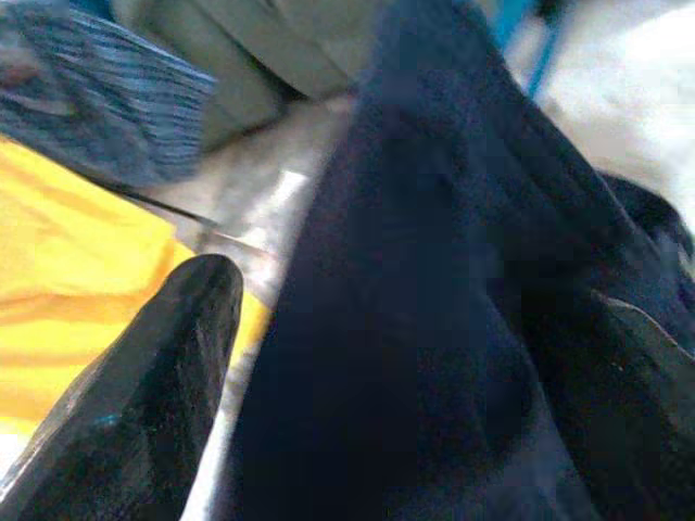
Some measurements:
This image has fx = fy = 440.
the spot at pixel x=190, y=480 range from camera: 0.071 m
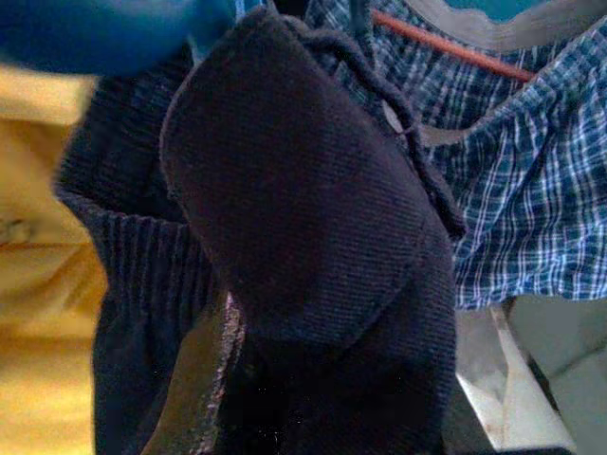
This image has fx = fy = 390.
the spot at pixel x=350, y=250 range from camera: 0.055 m
